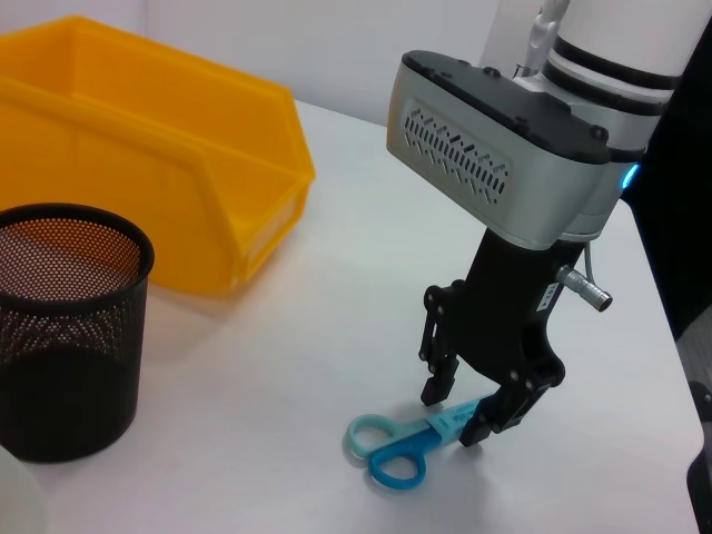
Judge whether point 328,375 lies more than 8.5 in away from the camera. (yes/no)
Yes.

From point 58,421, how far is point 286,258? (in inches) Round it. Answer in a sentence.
The segment joining point 58,421 and point 286,258 has a length of 10 in.

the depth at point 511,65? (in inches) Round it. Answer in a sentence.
The depth of point 511,65 is 98 in.

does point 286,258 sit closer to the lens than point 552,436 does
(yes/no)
No.

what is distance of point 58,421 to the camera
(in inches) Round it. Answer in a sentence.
The distance from the camera to point 58,421 is 13 in.

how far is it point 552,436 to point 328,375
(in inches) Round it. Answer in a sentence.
The distance separating point 552,436 and point 328,375 is roughly 6 in.

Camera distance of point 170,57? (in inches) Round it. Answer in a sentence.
In this image, the depth of point 170,57 is roughly 20 in.

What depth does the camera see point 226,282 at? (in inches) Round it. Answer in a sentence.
Seen from the camera, point 226,282 lies at a depth of 18 in.

